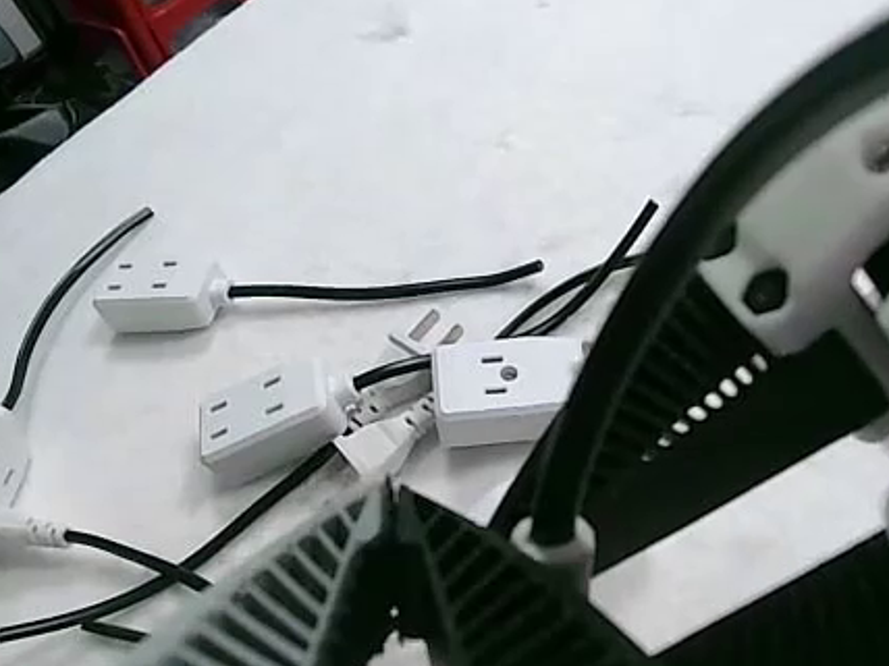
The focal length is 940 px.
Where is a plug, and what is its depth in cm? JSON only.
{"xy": [156, 295], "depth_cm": 37.8}
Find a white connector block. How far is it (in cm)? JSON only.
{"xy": [499, 391], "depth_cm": 29.8}
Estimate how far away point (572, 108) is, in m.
0.418
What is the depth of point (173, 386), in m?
0.372
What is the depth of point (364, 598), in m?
0.108
